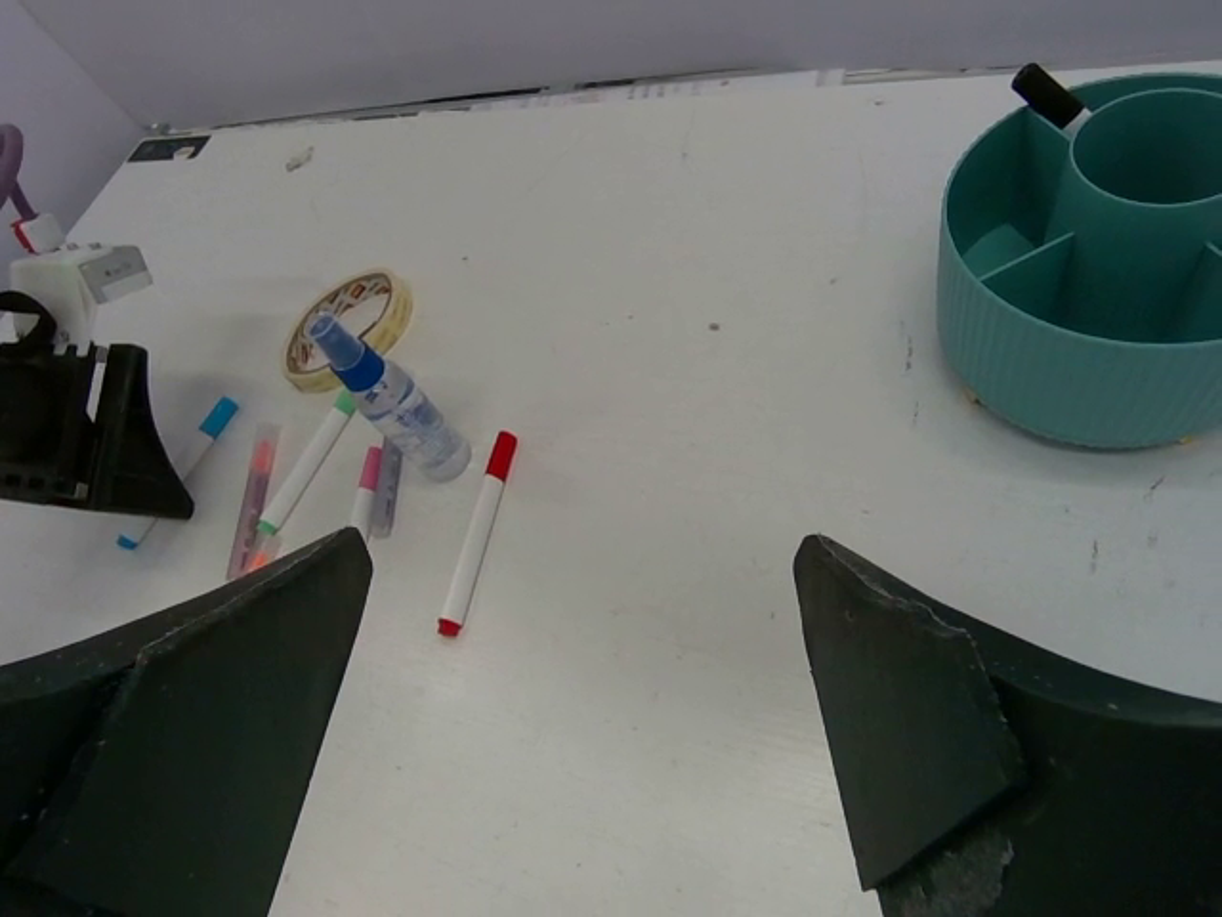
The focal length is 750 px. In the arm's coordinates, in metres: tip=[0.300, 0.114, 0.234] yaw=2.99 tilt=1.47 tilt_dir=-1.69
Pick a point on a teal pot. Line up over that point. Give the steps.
Teal pot: at (1079, 258)
Where the gripper would land: (748, 771)
Gap right in the picture ≈ 0.162 m
Gap up in the picture ≈ 0.168 m
Picture right, in the arm's axes = (cos(yaw), sin(yaw)) = (cos(2.99), sin(2.99)) = (-0.989, 0.151)
Picture up, in the arm's axes = (-sin(yaw), cos(yaw)) = (-0.151, -0.989)
Move = gap right * picture right + gap up * picture up = 0.162 * (-0.989, 0.151) + 0.168 * (-0.151, -0.989) = (-0.186, -0.142) m
Goal = tip + move = (0.300, 0.114) + (-0.186, -0.142) = (0.114, -0.028) m
Length of the move = sqrt((-0.186)^2 + (-0.142)^2) = 0.234 m
Lined up before moving (within 0.02 m)? 0.234 >= 0.02, so no
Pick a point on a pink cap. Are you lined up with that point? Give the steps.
Pink cap: at (371, 467)
Where the gripper would land: (748, 771)
Gap right in the picture ≈ -0.215 m
Gap up in the picture ≈ 0.186 m
Picture right, in the arm's axes = (cos(yaw), sin(yaw)) = (cos(2.99), sin(2.99)) = (-0.989, 0.151)
Picture up, in the arm's axes = (-sin(yaw), cos(yaw)) = (-0.151, -0.989)
Move = gap right * picture right + gap up * picture up = -0.215 * (-0.989, 0.151) + 0.186 * (-0.151, -0.989) = (0.185, -0.216) m
Goal = tip + move = (0.300, 0.114) + (0.185, -0.216) = (0.485, -0.102) m
Length of the move = sqrt(0.185^2 + (-0.216)^2) = 0.284 m
Lined up (within 0.02 m)? 0.284 >= 0.02, so no
